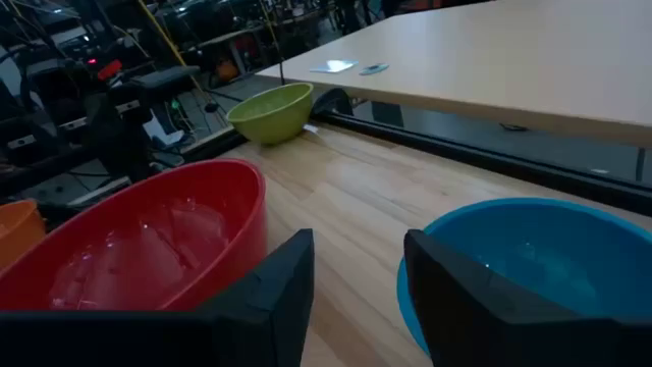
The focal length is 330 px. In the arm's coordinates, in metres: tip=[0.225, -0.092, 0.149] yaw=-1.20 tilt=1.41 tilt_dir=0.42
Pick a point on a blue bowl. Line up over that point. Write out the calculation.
Blue bowl: at (530, 266)
Where the gripper would land: below the picture
Gap right in the picture ≈ 0.099 m
Gap up in the picture ≈ 0.085 m
Picture right, in the arm's axes = (cos(yaw), sin(yaw)) = (cos(-1.20), sin(-1.20)) = (0.362, -0.932)
Picture up, in the arm's axes = (-sin(yaw), cos(yaw)) = (0.932, 0.362)
Move = gap right × picture right + gap up × picture up = 0.099 × (0.362, -0.932) + 0.085 × (0.932, 0.362) = (0.115, -0.061) m
Goal = tip + move = (0.225, -0.092) + (0.115, -0.061) = (0.340, -0.153) m
Length of the move = √(0.115² + (-0.061)²) = 0.130 m
Lined up to begin with (within 0.02 m)? 0.130 ≥ 0.02, so no
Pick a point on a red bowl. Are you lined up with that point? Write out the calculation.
Red bowl: at (143, 245)
Where the gripper would land: below the picture
Gap right in the picture ≈ -0.239 m
Gap up in the picture ≈ 0.179 m
Picture right, in the arm's axes = (cos(yaw), sin(yaw)) = (cos(-1.20), sin(-1.20)) = (0.362, -0.932)
Picture up, in the arm's axes = (-sin(yaw), cos(yaw)) = (0.932, 0.362)
Move = gap right × picture right + gap up × picture up = -0.239 × (0.362, -0.932) + 0.179 × (0.932, 0.362) = (0.080, 0.288) m
Goal = tip + move = (0.225, -0.092) + (0.080, 0.288) = (0.305, 0.196) m
Length of the move = √(0.080² + 0.288²) = 0.299 m
Lined up (within 0.02 m)? 0.299 ≥ 0.02, so no
